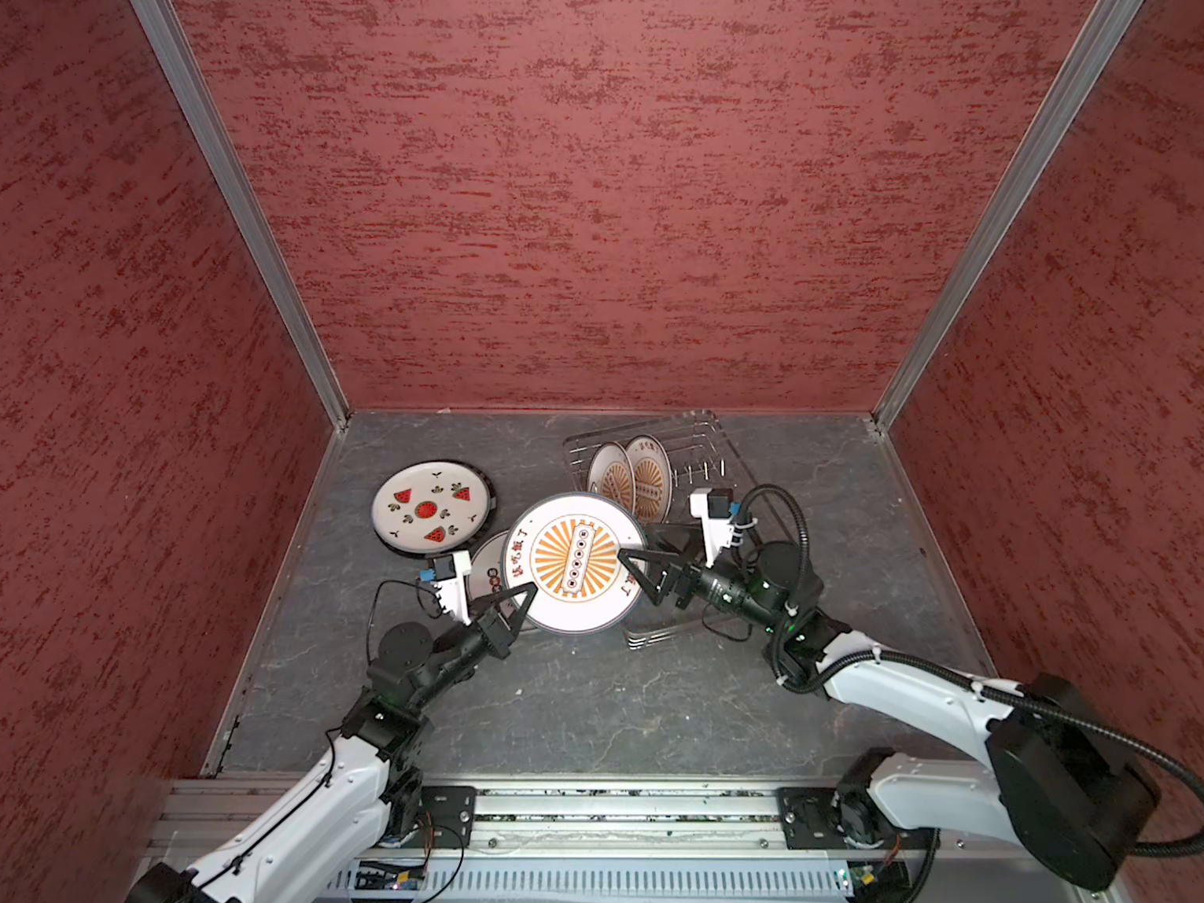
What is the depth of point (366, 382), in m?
1.226
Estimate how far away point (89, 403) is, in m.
0.641
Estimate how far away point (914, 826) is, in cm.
60.8
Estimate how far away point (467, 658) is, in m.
0.694
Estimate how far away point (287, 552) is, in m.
1.072
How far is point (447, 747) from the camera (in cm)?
81.2
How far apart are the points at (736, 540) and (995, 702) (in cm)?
29.3
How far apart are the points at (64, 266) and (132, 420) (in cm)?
18.1
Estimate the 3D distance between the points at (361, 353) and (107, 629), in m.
0.666
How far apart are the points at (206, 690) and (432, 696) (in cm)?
42.7
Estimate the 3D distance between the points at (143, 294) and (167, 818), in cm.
68.8
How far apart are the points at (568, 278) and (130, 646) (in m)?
0.836
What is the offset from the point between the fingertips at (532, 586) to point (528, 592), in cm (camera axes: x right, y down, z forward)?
-0.3, 0.6, -1.0
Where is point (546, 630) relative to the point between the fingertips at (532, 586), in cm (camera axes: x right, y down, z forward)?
2.1, 5.9, -0.3
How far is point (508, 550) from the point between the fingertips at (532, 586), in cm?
6.6
